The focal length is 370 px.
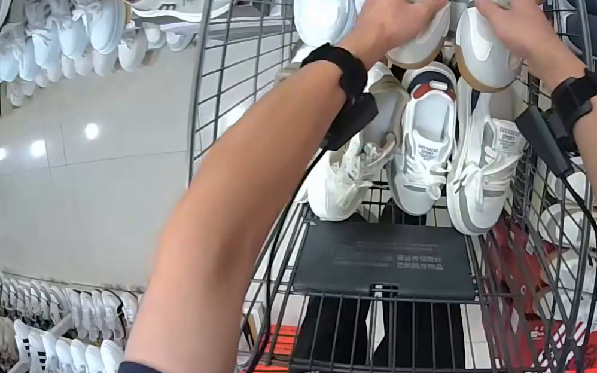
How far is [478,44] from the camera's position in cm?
38.2

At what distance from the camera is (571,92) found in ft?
0.743

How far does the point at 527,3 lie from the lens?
296mm

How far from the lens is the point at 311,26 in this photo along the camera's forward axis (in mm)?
554

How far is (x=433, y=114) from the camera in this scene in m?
0.520

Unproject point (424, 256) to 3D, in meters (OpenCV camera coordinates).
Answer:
(0.190, 0.104, 0.527)

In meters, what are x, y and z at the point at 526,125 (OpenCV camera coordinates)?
(0.203, -0.062, 0.286)

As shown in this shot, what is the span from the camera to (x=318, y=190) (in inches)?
23.60

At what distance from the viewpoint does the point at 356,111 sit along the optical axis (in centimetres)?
35.5

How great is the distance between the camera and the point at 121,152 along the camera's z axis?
1.554 meters

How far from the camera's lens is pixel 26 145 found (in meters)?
1.609
